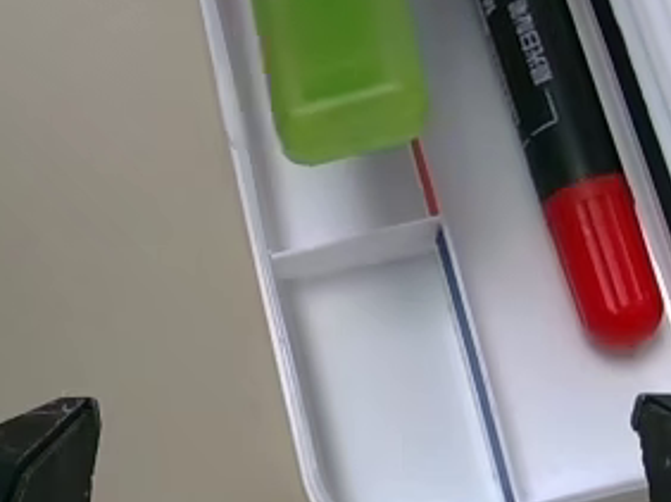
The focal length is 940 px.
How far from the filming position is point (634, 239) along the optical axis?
0.183 m

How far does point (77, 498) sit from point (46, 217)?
4.53 inches

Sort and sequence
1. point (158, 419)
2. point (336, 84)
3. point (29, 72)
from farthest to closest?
point (29, 72) → point (158, 419) → point (336, 84)

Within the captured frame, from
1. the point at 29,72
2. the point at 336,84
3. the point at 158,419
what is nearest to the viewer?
the point at 336,84

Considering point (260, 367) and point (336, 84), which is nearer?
point (336, 84)

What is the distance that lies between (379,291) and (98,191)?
6.9 centimetres

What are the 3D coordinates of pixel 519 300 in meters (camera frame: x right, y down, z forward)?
(0.036, 0.010, 0.187)

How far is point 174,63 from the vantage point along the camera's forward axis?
0.733 ft

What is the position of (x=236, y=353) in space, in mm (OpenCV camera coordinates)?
(-21, 21, 194)

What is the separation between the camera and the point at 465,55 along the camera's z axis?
210mm

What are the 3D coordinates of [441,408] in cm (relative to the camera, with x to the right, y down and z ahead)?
(2.0, 3.0, 18.0)

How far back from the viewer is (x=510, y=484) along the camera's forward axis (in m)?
0.173

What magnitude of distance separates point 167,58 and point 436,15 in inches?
2.45

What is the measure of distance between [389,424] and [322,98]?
6.5 centimetres

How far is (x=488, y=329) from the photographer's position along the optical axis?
0.609 ft

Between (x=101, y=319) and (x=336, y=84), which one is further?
(x=101, y=319)

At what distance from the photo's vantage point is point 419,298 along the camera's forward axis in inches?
7.47

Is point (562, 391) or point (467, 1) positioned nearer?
point (562, 391)

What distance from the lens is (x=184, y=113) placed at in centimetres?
21.8

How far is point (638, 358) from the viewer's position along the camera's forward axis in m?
0.181

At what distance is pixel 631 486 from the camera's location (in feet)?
0.553

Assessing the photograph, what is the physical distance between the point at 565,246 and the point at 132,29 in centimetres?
11.4

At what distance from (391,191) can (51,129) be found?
8.1cm
